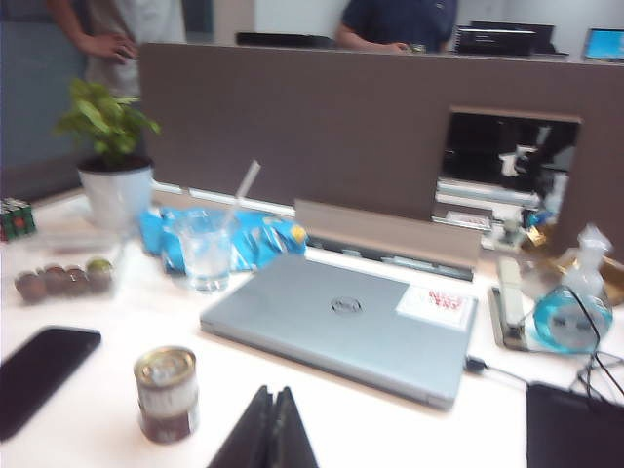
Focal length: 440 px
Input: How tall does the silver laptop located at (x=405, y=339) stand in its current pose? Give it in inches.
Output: 1 inch.
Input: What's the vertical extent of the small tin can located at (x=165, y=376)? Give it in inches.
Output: 3 inches.
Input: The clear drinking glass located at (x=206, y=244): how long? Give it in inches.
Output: 5 inches.
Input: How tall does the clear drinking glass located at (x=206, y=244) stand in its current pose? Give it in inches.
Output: 4 inches.
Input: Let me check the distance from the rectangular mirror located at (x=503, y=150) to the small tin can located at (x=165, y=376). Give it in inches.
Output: 25 inches.
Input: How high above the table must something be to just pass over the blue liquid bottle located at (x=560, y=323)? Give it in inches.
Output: 6 inches.
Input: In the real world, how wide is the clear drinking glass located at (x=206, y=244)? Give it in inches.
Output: 3 inches.
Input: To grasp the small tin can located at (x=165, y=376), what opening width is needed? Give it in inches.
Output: 2 inches.
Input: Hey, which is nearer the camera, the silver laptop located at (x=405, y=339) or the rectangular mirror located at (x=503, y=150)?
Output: The silver laptop.
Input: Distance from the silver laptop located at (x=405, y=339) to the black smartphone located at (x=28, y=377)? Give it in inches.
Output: 17 inches.
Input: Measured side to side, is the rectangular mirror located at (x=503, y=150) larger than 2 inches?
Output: Yes.
